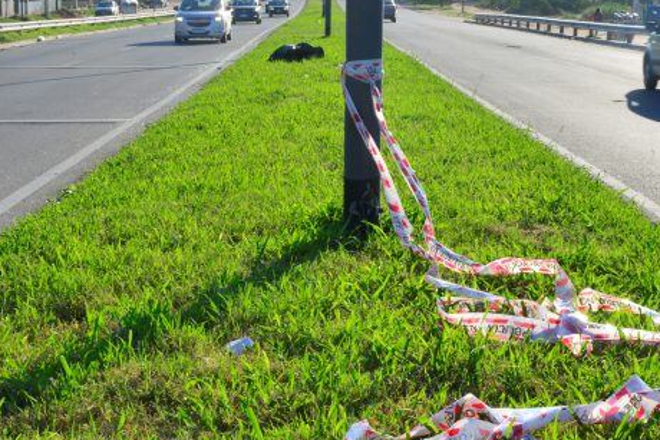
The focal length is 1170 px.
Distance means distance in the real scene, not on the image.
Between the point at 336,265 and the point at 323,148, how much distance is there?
508 centimetres

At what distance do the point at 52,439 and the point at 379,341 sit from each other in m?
1.57

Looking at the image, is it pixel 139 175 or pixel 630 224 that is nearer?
pixel 630 224

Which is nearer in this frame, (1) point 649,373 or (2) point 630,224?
(1) point 649,373

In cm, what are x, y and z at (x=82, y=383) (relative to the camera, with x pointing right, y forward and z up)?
(-97, 449, -64)

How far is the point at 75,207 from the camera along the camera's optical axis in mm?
8436

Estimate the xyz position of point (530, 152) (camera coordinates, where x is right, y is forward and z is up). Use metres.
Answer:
(1.88, 11.14, 0.63)

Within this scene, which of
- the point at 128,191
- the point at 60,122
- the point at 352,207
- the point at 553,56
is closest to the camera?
the point at 352,207

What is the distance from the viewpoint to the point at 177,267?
643cm

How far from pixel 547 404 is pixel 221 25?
37.6 metres

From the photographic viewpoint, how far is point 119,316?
5.40m

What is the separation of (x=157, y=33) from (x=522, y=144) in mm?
44192

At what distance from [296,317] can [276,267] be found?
1043mm

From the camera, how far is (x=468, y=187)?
9116mm

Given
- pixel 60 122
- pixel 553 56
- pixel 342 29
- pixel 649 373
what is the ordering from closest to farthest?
pixel 649 373 < pixel 60 122 < pixel 553 56 < pixel 342 29

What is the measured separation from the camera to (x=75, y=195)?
29.3 feet

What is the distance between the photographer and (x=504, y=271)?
20.5ft

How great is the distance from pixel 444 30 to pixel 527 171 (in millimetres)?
48773

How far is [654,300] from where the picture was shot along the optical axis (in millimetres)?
5865

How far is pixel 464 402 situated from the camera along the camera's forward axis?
413 cm

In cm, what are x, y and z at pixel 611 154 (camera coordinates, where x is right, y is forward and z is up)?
(292, 1238, 68)

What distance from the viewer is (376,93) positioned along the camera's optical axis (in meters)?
7.04

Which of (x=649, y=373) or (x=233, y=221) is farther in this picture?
(x=233, y=221)
